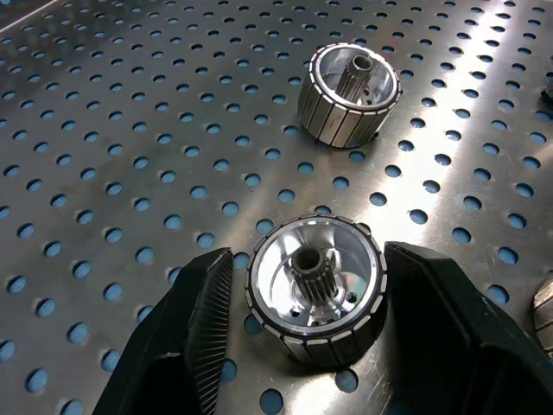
Work out which of the spot at pixel (107, 82) and the spot at pixel (537, 266) is closer to the camera. Reply in plain English.
=> The spot at pixel (537, 266) is closer to the camera.
Could you estimate how far the spot at pixel (195, 86) is from the camera? Reply in plain English.
=> It's about 16.4 cm away.
What's nearer the camera in this picture, the spot at pixel (65, 135) or the spot at pixel (412, 226)? Reply in plain English.
=> The spot at pixel (412, 226) is nearer.
the spot at pixel (44, 73) vs the spot at pixel (381, 341), which is further away
Reply in plain English.
=> The farther one is the spot at pixel (44, 73).
